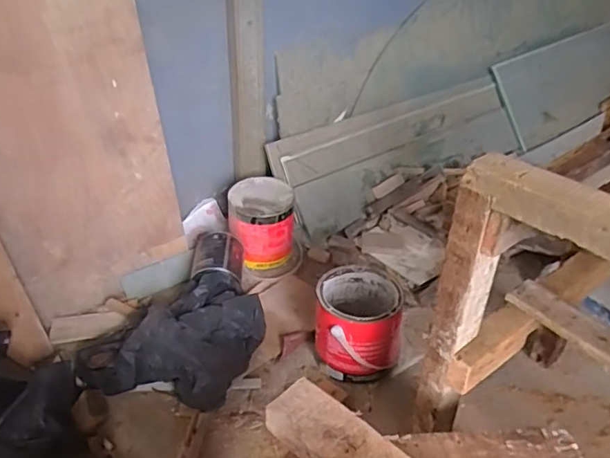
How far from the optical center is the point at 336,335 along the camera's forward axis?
0.891m

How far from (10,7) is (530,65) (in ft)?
5.110

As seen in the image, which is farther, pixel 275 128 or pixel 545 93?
pixel 545 93

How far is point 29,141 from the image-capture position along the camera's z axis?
2.940 ft

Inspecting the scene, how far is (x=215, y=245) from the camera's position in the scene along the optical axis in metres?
1.126

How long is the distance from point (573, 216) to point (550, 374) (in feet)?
2.065

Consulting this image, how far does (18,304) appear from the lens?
3.019ft

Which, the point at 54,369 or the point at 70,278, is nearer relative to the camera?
the point at 54,369

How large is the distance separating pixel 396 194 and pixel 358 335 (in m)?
0.615

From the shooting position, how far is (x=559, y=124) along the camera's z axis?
5.960 feet

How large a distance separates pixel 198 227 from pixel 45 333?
43.4 cm

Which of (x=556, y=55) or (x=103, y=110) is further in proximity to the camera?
(x=556, y=55)

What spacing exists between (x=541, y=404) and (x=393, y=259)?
1.447 feet

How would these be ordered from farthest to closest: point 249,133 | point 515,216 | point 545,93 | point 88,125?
point 545,93 > point 249,133 > point 88,125 > point 515,216

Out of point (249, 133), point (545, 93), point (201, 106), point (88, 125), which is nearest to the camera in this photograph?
point (88, 125)

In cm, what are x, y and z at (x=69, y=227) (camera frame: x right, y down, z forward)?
(-46.1, -0.2, 100.2)

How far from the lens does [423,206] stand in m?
1.418

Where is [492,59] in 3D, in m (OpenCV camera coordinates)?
(0.585, -0.528, 1.704)

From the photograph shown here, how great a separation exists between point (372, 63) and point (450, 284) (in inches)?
37.28

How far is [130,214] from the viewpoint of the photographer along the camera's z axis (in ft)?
3.564

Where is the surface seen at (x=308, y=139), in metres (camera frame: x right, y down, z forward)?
(0.008, -0.227, 1.343)

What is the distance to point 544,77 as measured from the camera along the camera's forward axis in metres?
1.803

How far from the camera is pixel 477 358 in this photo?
0.680 metres
